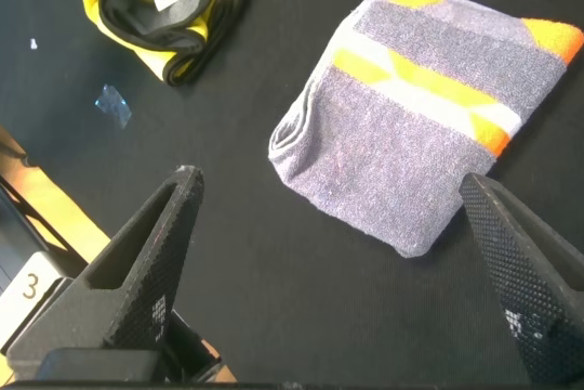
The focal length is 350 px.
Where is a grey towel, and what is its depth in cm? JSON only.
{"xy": [437, 72], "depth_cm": 27.0}
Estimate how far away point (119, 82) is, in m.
0.445
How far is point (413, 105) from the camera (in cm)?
27.7
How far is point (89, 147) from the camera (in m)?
0.462
